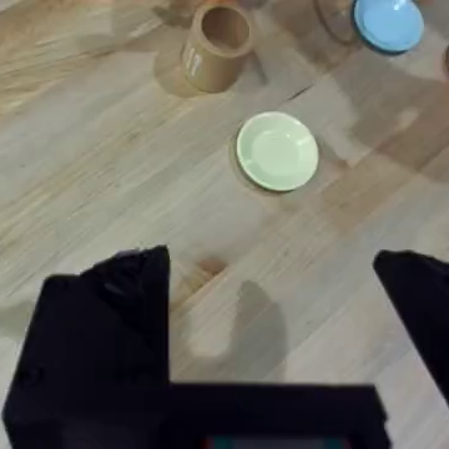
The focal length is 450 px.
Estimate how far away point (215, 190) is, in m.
0.42
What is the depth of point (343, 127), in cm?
45.5
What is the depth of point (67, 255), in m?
0.38
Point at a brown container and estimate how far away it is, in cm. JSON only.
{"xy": [220, 43], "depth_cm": 42.2}
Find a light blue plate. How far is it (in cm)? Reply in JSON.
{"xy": [389, 20], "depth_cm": 49.1}
